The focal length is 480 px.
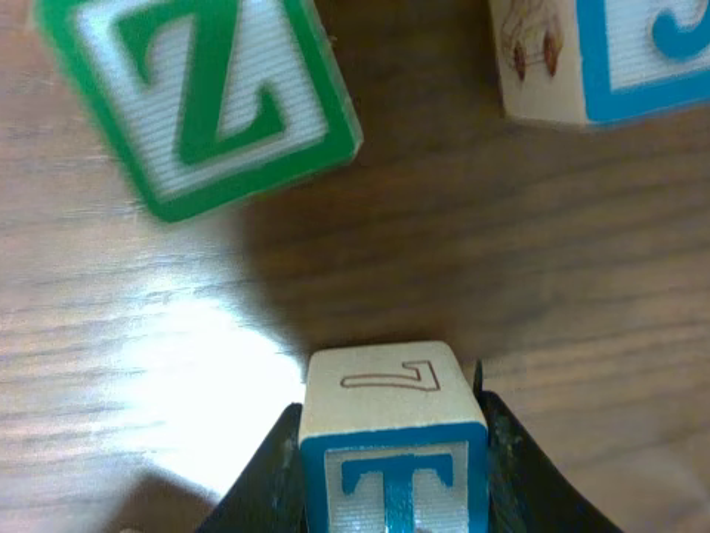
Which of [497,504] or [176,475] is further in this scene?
[176,475]

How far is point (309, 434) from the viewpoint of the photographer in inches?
2.96

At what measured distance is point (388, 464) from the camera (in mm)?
75

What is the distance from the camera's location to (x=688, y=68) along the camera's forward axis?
59mm

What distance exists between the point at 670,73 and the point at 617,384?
8.0cm

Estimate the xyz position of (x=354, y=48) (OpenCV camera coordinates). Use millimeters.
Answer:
(0, -39, 86)

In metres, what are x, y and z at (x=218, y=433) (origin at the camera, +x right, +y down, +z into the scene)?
(-0.031, 0.038, 0.110)

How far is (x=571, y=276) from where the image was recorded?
0.338 ft

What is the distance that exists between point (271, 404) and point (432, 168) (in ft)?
0.205

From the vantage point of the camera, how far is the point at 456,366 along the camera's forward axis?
0.093 meters

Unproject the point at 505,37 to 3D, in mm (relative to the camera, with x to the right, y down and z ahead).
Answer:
(26, -39, 80)

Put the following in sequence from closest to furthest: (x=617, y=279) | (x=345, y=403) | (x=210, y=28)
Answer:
(x=210, y=28), (x=345, y=403), (x=617, y=279)

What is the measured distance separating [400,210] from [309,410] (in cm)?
4.2

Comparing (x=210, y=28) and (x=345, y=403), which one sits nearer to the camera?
(x=210, y=28)

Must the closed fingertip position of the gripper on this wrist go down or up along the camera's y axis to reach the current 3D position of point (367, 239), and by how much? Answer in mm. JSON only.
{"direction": "up", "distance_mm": 40}

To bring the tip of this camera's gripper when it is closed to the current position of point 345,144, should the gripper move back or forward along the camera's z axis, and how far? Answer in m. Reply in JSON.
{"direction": "back", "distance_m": 0.033}

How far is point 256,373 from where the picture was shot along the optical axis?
10.6 centimetres

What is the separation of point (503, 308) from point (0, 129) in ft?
0.335

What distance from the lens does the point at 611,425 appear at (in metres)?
0.117

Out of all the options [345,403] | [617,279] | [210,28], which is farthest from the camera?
[617,279]

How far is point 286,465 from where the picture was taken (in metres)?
0.071

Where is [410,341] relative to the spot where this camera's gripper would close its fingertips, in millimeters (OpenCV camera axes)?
(8, -18, 11)

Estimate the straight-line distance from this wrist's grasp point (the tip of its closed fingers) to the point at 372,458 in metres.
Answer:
0.020

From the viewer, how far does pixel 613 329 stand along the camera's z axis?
10.8cm

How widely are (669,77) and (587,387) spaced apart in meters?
0.077

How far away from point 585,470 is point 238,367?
9.2 centimetres
